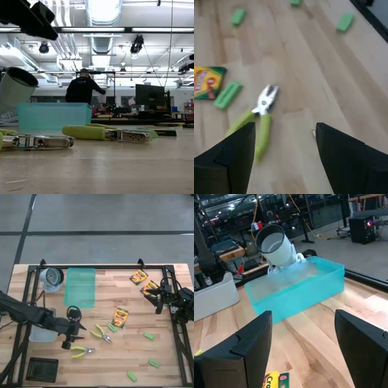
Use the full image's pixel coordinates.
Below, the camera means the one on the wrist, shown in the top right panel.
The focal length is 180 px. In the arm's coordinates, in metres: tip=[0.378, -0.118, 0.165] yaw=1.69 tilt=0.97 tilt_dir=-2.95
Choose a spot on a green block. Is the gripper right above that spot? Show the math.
Green block: at (228, 95)
Spot straight below the gripper: (289, 179)
Gap right in the picture ≈ -0.097 m
Gap up in the picture ≈ 0.131 m
Picture right, in the arm's axes = (cos(yaw), sin(yaw)) = (cos(1.69), sin(1.69)) = (-0.119, 0.993)
Picture up, in the arm's axes = (-sin(yaw), cos(yaw)) = (-0.993, -0.119)
Move = gap right × picture right + gap up × picture up = -0.097 × (-0.119, 0.993) + 0.131 × (-0.993, -0.119) = (-0.119, -0.112) m
Target = tip + move = (0.378, -0.118) + (-0.119, -0.112) = (0.259, -0.230) m
Distance to move = √((-0.119)² + (-0.112)²) = 0.163 m
Lined up (within 0.02 m)? 0.163 ≥ 0.02, so no
